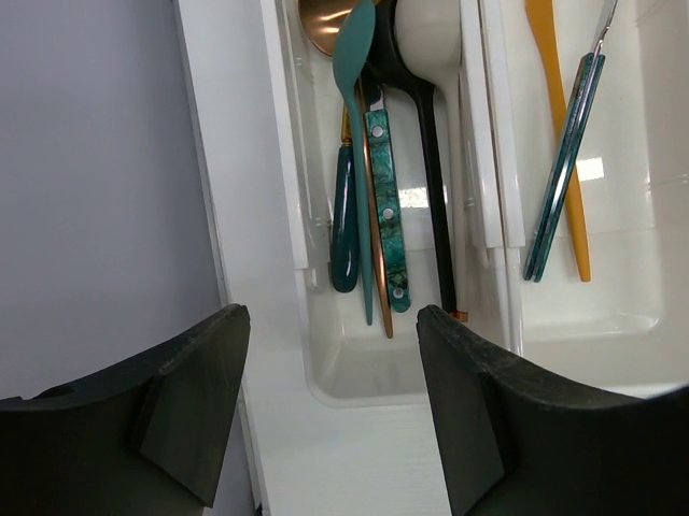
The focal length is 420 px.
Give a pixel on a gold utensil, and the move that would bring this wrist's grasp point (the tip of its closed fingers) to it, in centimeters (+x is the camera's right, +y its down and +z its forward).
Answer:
(558, 125), offset (12.0, -9.2, 7.7)

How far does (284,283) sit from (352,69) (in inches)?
5.15

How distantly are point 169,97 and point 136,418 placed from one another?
0.264 metres

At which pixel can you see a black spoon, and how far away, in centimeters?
(435, 194), 22.9 centimeters

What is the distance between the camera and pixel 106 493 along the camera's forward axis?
0.222 ft

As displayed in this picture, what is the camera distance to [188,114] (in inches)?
11.63

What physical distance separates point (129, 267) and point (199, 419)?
0.156 meters

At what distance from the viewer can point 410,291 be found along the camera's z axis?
0.250 m

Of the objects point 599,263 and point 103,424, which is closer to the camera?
point 103,424

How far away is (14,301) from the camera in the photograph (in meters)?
0.165

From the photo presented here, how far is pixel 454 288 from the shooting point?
23.8 cm

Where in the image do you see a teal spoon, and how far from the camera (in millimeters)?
(352, 65), 211 millimeters

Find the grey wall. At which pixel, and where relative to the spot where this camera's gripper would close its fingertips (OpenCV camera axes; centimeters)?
[97,194], offset (-12.2, -5.2, 6.4)

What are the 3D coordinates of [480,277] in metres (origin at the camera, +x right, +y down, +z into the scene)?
(0.066, 0.007, 0.208)

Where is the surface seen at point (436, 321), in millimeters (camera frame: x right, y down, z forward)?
(26, 17, 121)

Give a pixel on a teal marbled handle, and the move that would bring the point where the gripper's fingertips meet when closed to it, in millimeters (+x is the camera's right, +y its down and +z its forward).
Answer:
[387,204], offset (28, -50, 90)

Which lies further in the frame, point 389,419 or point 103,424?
point 389,419

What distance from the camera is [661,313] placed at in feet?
0.741

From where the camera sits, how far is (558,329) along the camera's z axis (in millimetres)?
238

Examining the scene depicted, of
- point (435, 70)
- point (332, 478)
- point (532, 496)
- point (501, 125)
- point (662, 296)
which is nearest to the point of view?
point (532, 496)

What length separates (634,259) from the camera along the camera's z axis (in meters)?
0.228

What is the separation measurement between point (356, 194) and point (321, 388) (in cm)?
10.7
